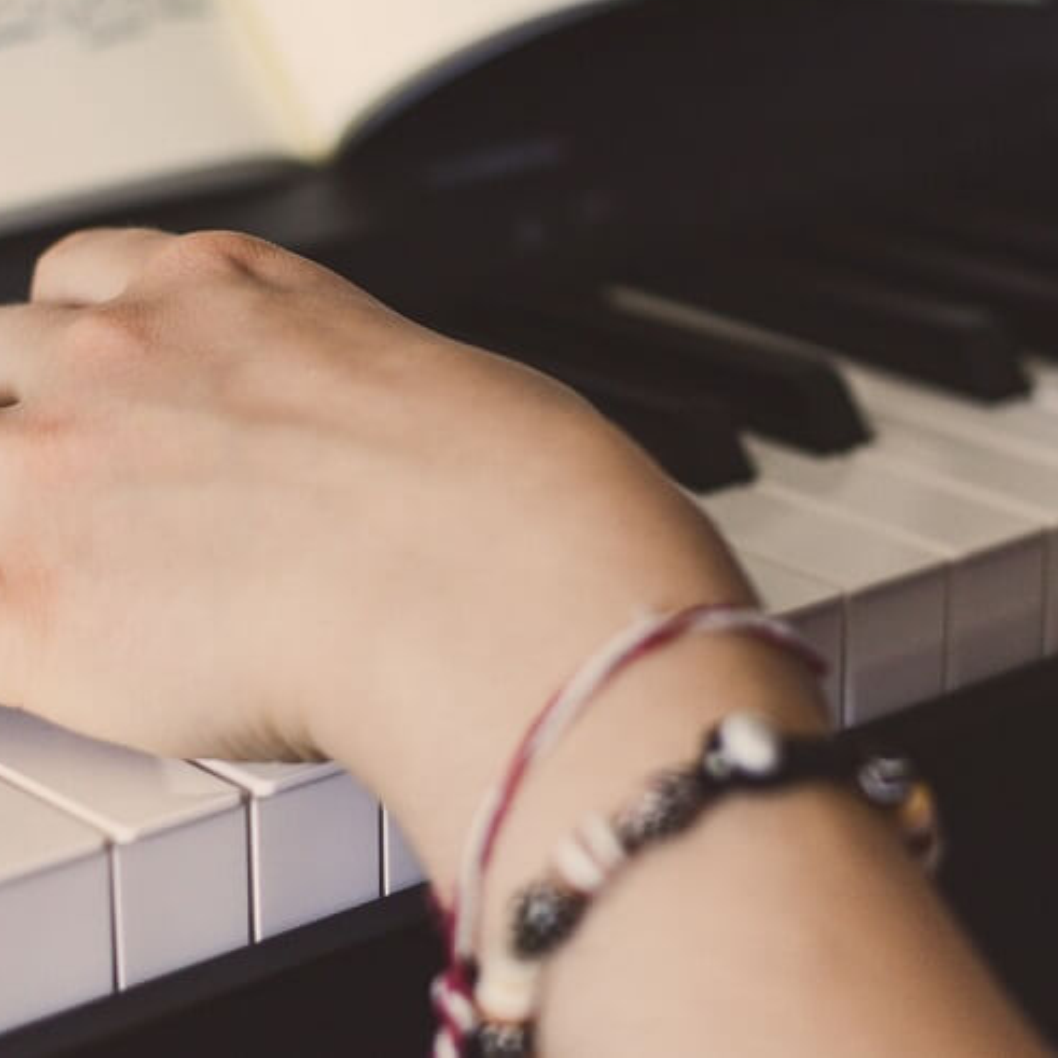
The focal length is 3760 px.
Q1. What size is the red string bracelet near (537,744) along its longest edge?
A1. 0.064 metres

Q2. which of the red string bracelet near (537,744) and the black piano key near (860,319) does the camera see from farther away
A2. the black piano key

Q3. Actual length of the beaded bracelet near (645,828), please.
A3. 0.065 metres

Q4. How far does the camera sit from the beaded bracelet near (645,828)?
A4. 0.472 metres

